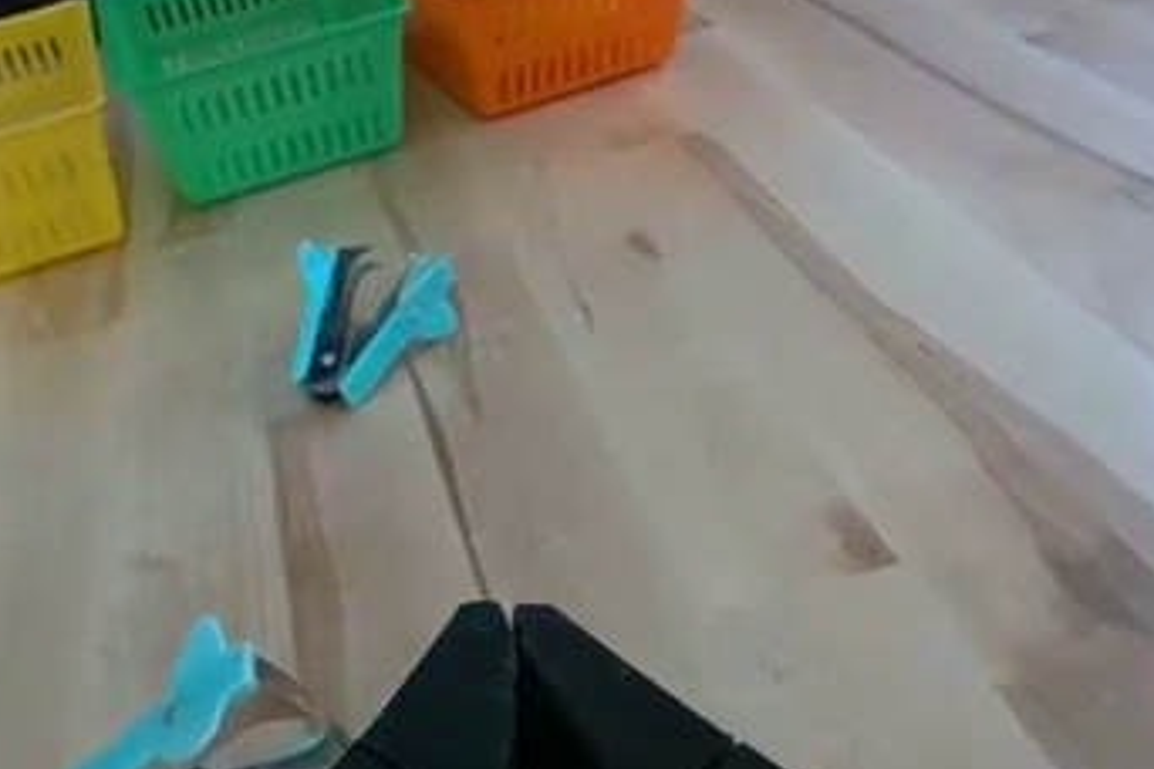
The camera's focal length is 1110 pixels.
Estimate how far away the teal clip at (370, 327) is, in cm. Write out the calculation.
Actual span ≈ 4.4 cm
Opposite edges: (303, 323), (455, 333)
Span in pixels = √((455 − 303)² + (333 − 323)²) = 152 px
Distance from the camera = focal length × actual span / span in pixels = 1110 × 4.4 / 152 = 32.1 cm
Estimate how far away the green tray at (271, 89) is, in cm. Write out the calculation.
Actual span ≈ 10.1 cm
Opposite edges: (129, 100), (403, 26)
Span in pixels = √((403 − 129)² + (100 − 26)²) = 284 px
Distance from the camera = focal length × actual span / span in pixels = 1110 × 10.1 / 284 = 39.5 cm
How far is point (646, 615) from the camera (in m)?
0.234
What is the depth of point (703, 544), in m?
0.247
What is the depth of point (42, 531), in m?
0.292
